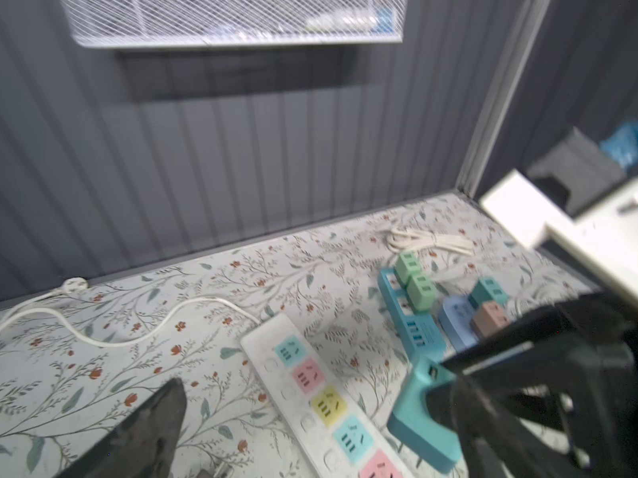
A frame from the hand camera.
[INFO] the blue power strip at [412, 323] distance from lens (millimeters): 413
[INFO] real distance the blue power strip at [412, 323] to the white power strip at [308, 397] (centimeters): 19
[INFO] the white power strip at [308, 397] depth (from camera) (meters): 0.33
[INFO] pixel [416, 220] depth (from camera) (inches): 26
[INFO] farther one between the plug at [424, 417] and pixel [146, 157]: pixel [146, 157]
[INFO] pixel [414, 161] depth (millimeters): 694
